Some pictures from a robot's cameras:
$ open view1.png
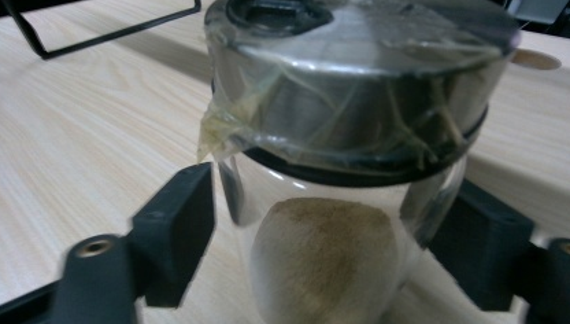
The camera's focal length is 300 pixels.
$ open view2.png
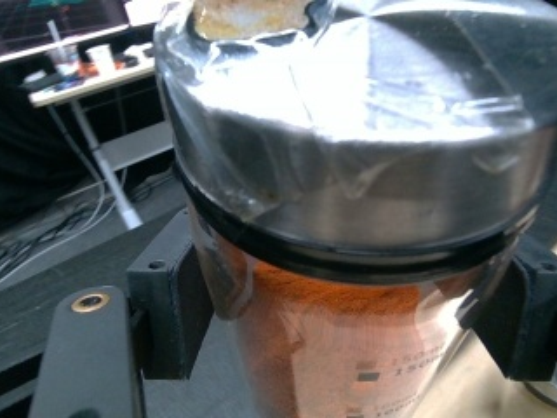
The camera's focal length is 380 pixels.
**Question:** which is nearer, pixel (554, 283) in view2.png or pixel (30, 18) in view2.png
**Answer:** pixel (554, 283) in view2.png

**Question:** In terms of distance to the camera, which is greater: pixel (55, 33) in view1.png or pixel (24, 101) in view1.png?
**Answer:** pixel (55, 33) in view1.png

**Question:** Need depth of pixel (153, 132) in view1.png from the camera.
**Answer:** 9.0 inches

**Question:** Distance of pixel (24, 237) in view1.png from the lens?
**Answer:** 6.1 inches

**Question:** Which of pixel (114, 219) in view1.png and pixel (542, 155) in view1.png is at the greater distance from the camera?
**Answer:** pixel (542, 155) in view1.png

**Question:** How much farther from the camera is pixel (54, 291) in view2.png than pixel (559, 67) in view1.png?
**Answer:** 2.5 inches

